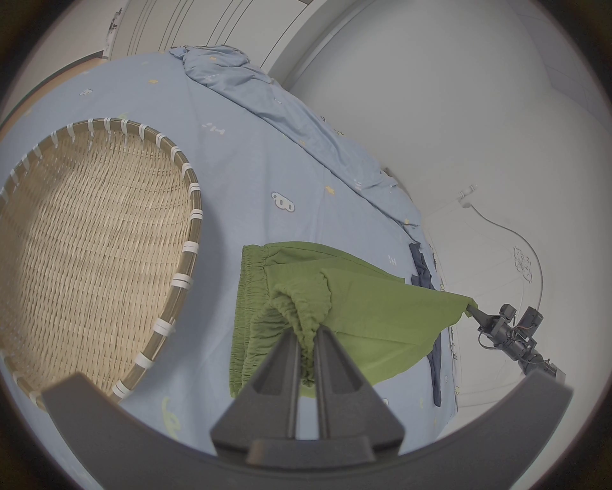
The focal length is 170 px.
how far behind pixel (197, 292), depth-wise, is pixel (429, 194) (cm)? Digits only.
108.8
What's the difference between how far pixel (235, 145) is and how far pixel (197, 268) is from the camera (cm)? Digits only.
12.4
Given pixel (324, 212) and pixel (360, 170), return the one farther from the camera.
pixel (360, 170)
how far away is pixel (436, 205) from the camera in this shot
(Unit: cm) Digits only.
114.4
